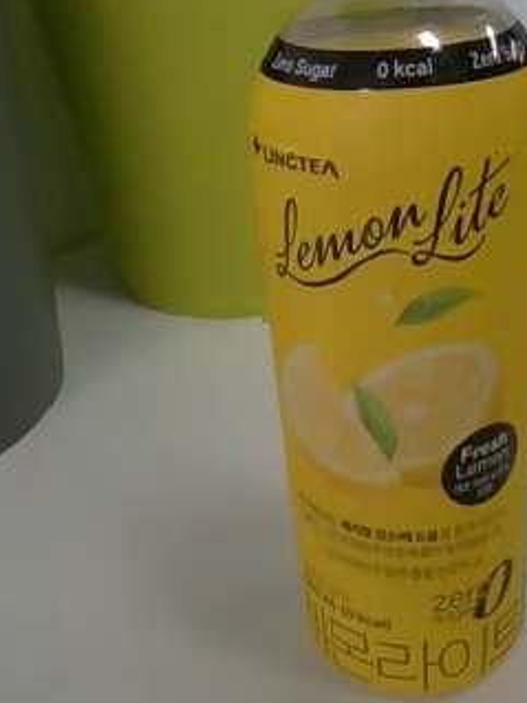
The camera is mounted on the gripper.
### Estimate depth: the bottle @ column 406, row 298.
Roughly 16.7 cm.

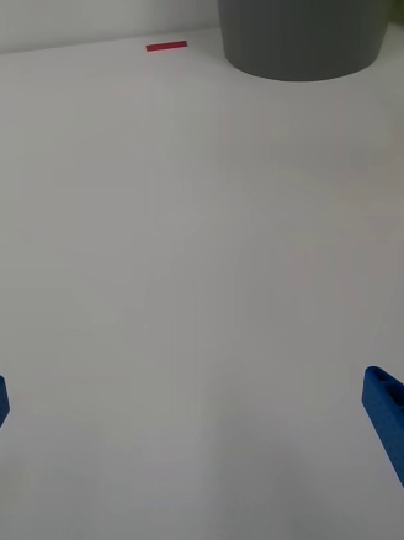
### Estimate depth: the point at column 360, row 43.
Roughly 42.4 cm.

